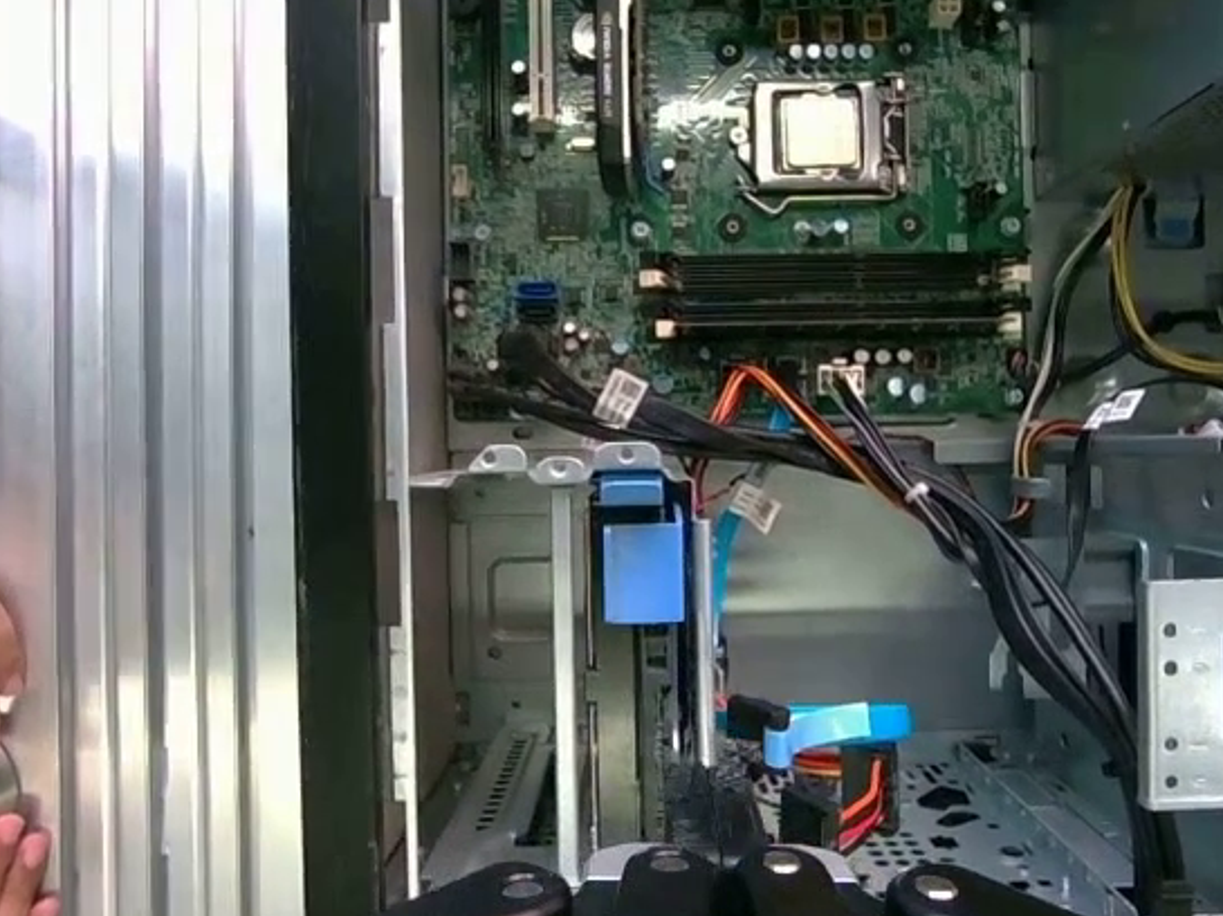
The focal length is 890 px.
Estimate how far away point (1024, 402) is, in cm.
37.8
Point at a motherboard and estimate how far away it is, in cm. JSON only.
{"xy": [737, 144], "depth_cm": 37.6}
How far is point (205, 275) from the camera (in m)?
0.393
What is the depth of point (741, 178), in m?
0.376
